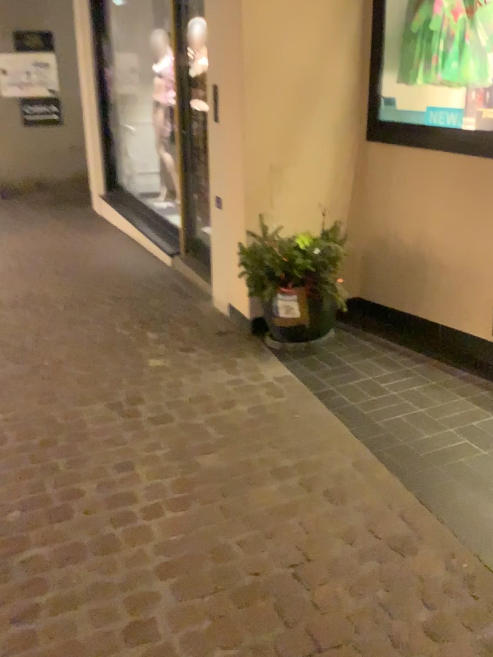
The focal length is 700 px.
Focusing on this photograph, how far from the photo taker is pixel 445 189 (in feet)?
10.8

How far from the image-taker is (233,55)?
346 centimetres

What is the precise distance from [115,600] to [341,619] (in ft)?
2.01

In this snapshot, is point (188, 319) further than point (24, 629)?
Yes

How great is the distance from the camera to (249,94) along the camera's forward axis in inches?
140

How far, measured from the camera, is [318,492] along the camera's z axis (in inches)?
93.0

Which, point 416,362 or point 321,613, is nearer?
point 321,613

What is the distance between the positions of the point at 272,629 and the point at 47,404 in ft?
5.77

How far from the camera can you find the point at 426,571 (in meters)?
1.94

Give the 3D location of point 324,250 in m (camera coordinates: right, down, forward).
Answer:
(0.39, -0.39, 3.46)

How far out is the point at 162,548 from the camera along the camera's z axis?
2.12 metres

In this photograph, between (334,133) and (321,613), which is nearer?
(321,613)

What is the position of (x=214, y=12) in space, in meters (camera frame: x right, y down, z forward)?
(-0.16, -1.57, 3.45)

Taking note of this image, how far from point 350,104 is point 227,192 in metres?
0.81

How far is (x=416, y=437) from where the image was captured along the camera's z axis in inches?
105

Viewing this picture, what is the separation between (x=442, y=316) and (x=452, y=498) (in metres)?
1.41

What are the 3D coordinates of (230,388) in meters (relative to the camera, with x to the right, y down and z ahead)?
(-0.07, 0.28, 3.24)

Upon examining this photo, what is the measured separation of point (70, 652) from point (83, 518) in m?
0.59

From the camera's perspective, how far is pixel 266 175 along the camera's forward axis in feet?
12.2

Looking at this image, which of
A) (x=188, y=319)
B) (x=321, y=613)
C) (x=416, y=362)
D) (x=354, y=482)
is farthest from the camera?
(x=188, y=319)

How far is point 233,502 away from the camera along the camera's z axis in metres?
2.34

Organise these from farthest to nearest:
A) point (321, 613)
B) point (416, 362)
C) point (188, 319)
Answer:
1. point (188, 319)
2. point (416, 362)
3. point (321, 613)

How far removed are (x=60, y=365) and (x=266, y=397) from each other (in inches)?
46.7
